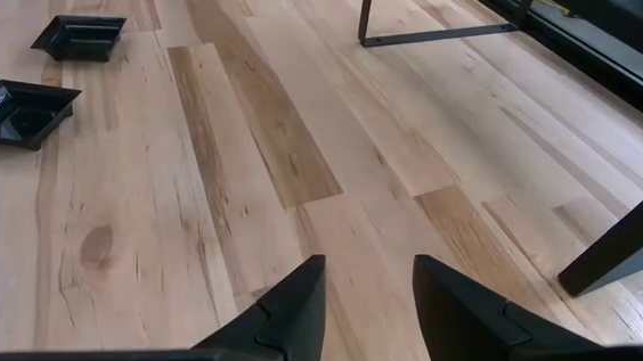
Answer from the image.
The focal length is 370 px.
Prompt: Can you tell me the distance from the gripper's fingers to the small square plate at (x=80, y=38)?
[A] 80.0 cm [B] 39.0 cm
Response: B

